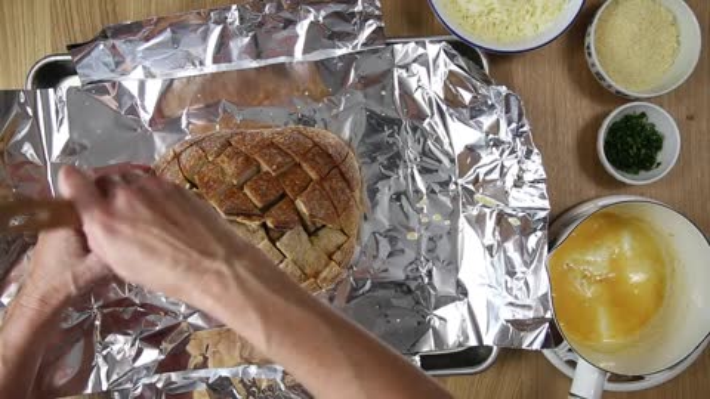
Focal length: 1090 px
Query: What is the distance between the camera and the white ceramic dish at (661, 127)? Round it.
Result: Roughly 104 centimetres.
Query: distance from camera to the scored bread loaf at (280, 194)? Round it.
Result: Roughly 101 centimetres.
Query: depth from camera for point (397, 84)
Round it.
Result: Roughly 103 centimetres.
